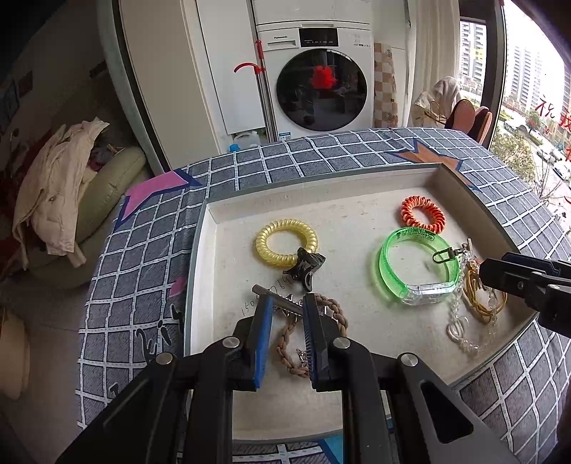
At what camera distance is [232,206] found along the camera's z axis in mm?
223

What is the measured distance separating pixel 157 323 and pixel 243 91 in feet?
3.83

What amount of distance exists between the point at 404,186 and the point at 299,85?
39.51 inches

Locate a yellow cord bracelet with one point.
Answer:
(481,300)

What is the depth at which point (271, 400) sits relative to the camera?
11.9 centimetres

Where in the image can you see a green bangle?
(417, 267)

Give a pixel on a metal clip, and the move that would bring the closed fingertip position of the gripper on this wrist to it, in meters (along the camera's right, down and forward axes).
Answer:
(282,303), offset (-0.004, 0.008, 0.024)

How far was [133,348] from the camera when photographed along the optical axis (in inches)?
5.99

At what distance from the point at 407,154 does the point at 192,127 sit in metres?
0.84

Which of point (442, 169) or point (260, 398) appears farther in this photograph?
point (442, 169)

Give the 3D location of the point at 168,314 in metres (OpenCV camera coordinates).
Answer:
(-0.107, 0.063, 0.170)

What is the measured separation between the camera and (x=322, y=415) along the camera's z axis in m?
0.11

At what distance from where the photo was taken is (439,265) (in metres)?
0.17

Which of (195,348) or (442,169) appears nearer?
(195,348)

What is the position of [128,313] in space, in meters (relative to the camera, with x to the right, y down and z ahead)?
(-0.166, 0.072, 0.177)

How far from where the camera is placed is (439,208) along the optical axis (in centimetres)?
19.4

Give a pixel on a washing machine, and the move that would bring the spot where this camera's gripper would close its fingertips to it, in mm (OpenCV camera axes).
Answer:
(321, 79), offset (169, -880, 758)

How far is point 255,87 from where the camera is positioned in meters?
0.93

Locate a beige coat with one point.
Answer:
[54,193]

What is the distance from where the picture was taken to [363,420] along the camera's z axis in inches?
1.69

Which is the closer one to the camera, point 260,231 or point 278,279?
point 278,279

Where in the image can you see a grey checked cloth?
(143, 250)

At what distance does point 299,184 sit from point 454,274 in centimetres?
17.0
